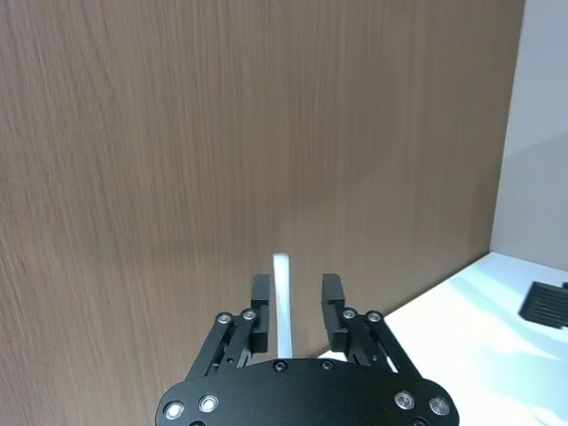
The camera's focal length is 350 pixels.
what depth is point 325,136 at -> Its depth is about 13.7 inches.
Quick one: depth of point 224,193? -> Roughly 11.6 inches.
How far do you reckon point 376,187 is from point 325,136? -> approx 4.4 inches
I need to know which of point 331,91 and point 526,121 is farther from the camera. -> Point 526,121 is farther.
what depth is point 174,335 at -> Roughly 11.6 inches from the viewpoint.
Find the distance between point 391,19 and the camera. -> The camera is 14.4 inches from point 391,19.
